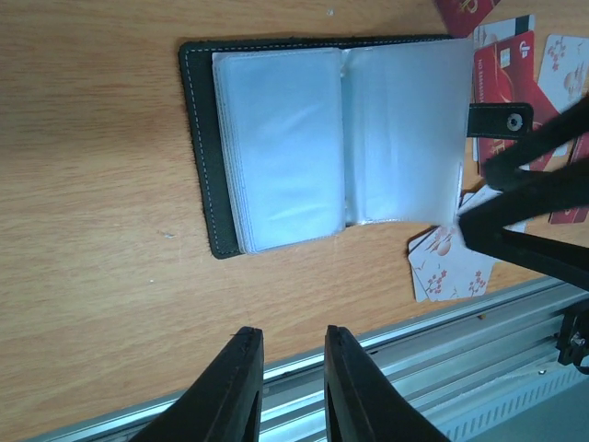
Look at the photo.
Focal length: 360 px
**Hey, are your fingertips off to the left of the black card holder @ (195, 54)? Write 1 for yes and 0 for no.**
0

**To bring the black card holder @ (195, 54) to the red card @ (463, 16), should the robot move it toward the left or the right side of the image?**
Right

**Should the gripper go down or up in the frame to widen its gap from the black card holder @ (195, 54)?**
Down

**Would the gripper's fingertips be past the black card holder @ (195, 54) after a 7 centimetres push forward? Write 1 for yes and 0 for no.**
0

